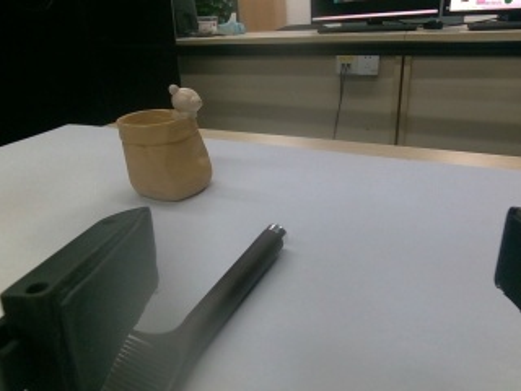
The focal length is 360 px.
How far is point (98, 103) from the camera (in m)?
1.444
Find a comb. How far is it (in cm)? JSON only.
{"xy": [217, 313], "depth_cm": 20.3}
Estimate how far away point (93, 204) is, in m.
0.356
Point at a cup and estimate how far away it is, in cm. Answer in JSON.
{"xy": [163, 153], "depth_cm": 32.9}
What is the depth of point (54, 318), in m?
0.055
